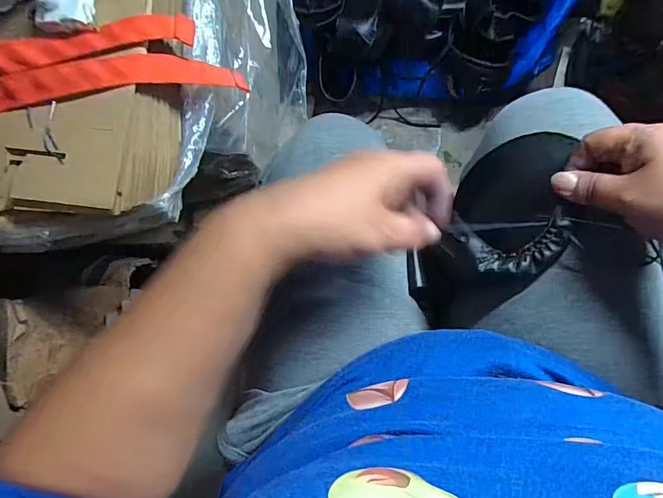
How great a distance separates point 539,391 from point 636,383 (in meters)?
0.130

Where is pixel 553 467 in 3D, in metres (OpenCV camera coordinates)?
(0.085, 0.084, 0.155)

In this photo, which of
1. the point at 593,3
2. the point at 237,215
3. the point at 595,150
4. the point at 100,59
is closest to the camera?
the point at 237,215

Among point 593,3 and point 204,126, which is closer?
point 204,126

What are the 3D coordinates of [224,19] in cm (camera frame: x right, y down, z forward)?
(-9.4, -20.4, 41.0)

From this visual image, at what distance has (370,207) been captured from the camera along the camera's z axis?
0.809 feet

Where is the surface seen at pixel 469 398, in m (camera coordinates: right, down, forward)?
(0.073, 0.078, 0.217)

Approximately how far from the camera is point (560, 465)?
0.156 metres

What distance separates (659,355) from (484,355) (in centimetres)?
14.2

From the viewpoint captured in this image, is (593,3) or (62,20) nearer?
(62,20)

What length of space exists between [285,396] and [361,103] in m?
0.608

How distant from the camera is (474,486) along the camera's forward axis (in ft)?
0.497

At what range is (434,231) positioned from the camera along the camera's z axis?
11.14 inches

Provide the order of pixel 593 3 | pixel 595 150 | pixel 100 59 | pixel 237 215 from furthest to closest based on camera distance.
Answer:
1. pixel 593 3
2. pixel 100 59
3. pixel 595 150
4. pixel 237 215

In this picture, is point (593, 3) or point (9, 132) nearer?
point (9, 132)

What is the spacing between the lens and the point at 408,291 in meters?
0.378

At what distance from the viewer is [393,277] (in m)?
0.368

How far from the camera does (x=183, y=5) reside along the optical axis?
1.308ft

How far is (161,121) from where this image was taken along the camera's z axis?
37.7cm

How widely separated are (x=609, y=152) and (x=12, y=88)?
43.9 centimetres

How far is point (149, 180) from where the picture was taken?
369mm

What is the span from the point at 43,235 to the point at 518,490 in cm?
38.1

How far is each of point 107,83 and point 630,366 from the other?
44.6 cm
